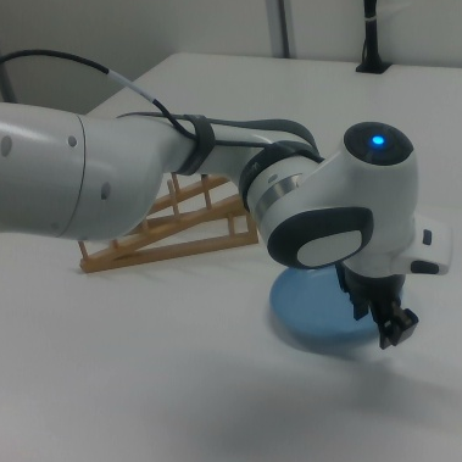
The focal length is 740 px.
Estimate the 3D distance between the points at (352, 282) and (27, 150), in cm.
44.1
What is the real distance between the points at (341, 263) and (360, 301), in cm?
6.6
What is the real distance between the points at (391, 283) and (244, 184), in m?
0.22
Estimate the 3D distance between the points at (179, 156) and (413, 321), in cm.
35.7
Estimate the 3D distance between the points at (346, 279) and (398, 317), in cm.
7.8
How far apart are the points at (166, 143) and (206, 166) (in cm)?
9.4
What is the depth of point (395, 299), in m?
0.90
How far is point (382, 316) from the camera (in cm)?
94.4
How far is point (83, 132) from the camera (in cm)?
61.1
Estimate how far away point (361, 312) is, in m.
1.01
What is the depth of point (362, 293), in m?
0.88
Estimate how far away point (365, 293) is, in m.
0.88
